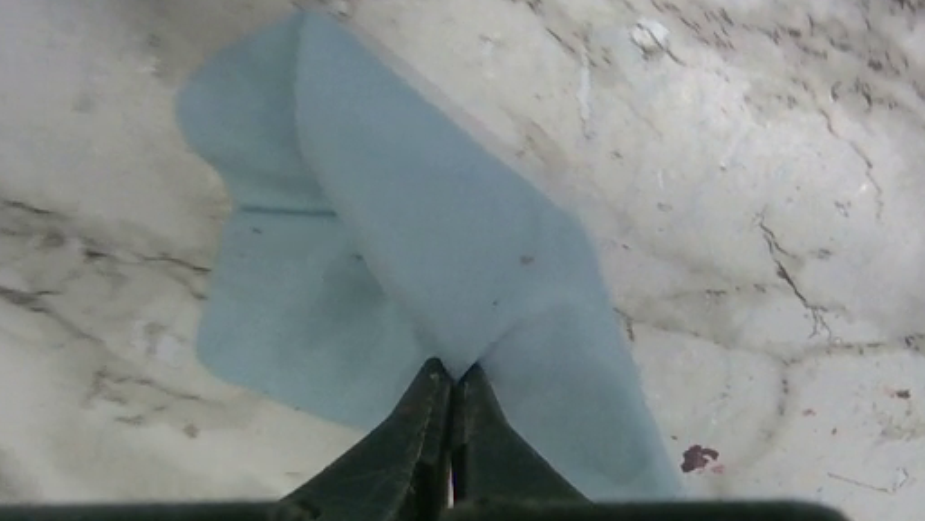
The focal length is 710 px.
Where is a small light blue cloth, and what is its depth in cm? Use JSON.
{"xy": [383, 246], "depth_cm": 16.0}
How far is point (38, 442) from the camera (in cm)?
18.8
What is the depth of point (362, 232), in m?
0.16
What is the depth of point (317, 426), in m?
0.18
